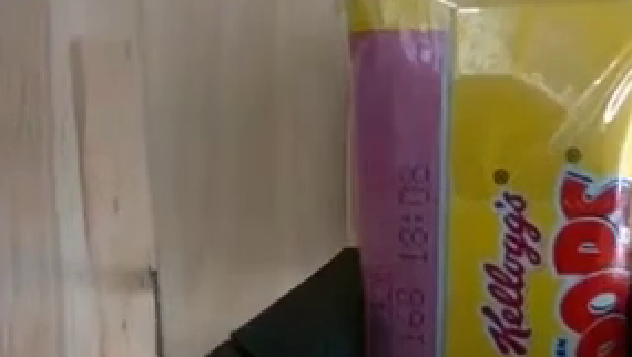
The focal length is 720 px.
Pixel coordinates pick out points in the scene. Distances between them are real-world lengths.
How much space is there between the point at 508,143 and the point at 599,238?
0.015 m

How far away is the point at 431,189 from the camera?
7.9 centimetres

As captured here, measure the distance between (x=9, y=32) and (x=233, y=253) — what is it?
0.587 ft

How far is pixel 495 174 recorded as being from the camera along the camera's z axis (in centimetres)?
7.7

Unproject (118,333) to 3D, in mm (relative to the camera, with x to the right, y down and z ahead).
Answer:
(-88, 71, 347)

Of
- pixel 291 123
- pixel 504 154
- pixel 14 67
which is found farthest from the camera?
pixel 14 67

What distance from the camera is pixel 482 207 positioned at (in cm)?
7.7

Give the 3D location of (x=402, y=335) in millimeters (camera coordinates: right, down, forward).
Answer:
(10, 18, 82)

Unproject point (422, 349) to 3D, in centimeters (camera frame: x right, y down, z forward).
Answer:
(1.2, 1.9, 8.1)

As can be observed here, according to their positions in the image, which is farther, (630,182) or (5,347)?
(5,347)

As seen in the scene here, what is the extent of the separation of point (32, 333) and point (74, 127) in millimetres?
93

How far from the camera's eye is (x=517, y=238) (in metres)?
0.077

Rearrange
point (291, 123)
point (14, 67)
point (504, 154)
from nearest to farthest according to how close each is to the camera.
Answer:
point (504, 154) → point (291, 123) → point (14, 67)

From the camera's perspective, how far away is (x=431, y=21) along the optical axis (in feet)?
0.257

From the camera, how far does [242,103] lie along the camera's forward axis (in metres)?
0.200

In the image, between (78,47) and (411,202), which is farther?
(78,47)

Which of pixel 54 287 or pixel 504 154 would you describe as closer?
pixel 504 154

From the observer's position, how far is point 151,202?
0.654ft

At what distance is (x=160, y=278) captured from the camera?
0.201 metres

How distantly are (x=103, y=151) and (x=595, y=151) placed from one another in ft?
0.946

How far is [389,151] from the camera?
0.266 feet

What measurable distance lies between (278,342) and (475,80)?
35 millimetres

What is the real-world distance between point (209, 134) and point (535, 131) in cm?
13.3
